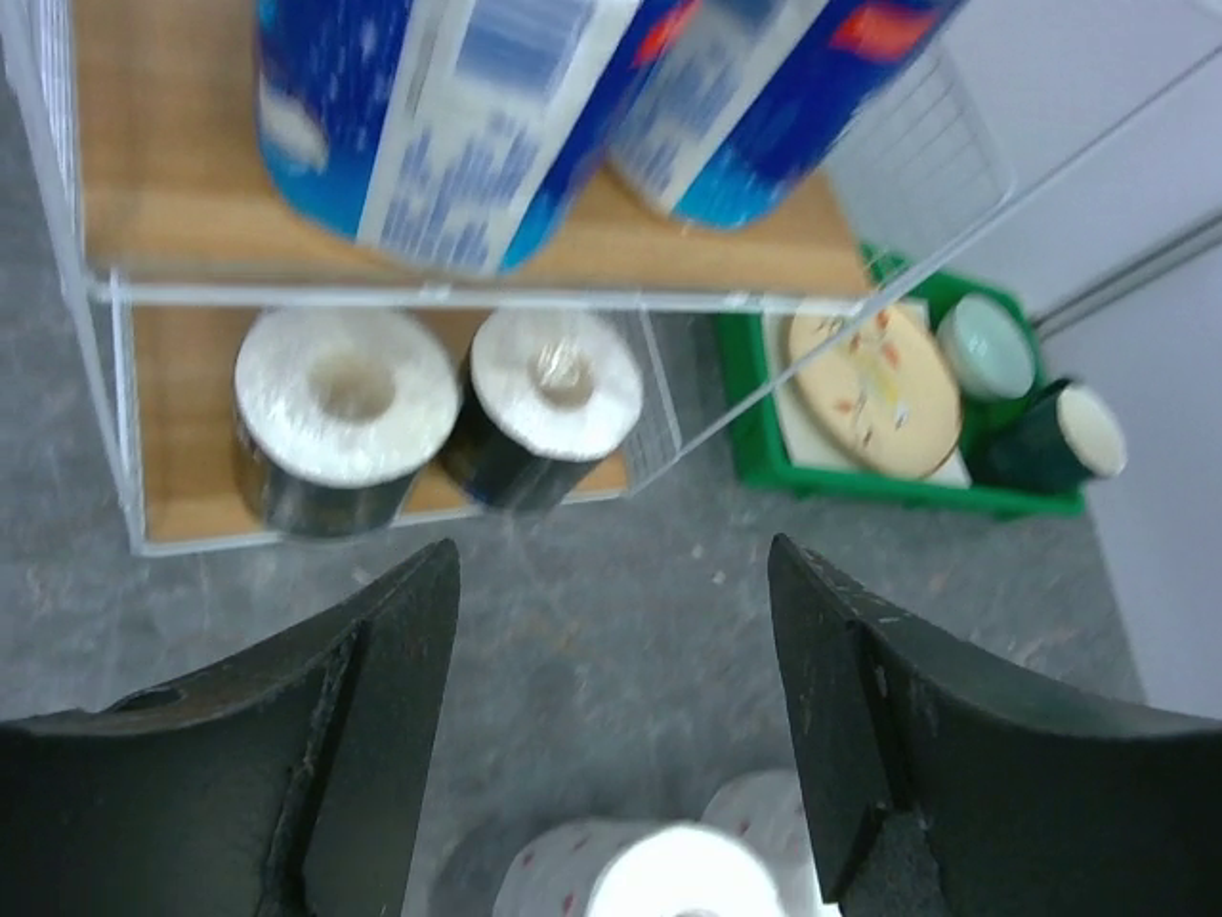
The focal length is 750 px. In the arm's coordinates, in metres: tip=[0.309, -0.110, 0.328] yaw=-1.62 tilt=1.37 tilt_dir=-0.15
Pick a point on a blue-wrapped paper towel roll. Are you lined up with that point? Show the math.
Blue-wrapped paper towel roll: pixel (434, 128)
Where the gripper would land, going straight down: (356, 732)
Error right in the picture ≈ -0.047 m (measured parallel to the ground, though from here the point appears right of the landing spot)
Error up in the picture ≈ 0.101 m
Picture right, in the arm's axes = (cos(yaw), sin(yaw)) = (cos(-1.62), sin(-1.62)) = (-0.049, -0.999)
Picture up, in the arm's axes = (-sin(yaw), cos(yaw)) = (0.999, -0.049)
Move = error right × picture right + error up × picture up = -0.047 × (-0.049, -0.999) + 0.101 × (0.999, -0.049) = (0.103, 0.042) m
New position = tip + move = (0.309, -0.110) + (0.103, 0.042) = (0.412, -0.068) m
Distance to move = √(0.103² + 0.042²) = 0.111 m
Lined up (within 0.02 m)? 0.111 ≥ 0.02, so no
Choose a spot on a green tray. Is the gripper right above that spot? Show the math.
Green tray: pixel (760, 459)
Where the gripper would land, going straight down: (356, 732)
Error right in the picture ≈ 0.252 m
Error up in the picture ≈ 0.202 m
Picture right, in the arm's axes = (cos(yaw), sin(yaw)) = (cos(-1.62), sin(-1.62)) = (-0.049, -0.999)
Picture up, in the arm's axes = (-sin(yaw), cos(yaw)) = (0.999, -0.049)
Move = error right × picture right + error up × picture up = 0.252 × (-0.049, -0.999) + 0.202 × (0.999, -0.049) = (0.189, -0.262) m
New position = tip + move = (0.309, -0.110) + (0.189, -0.262) = (0.498, -0.372) m
Distance to move = √(0.189² + (-0.262)²) = 0.323 m
Lined up (within 0.02 m)? 0.323 ≥ 0.02, so no
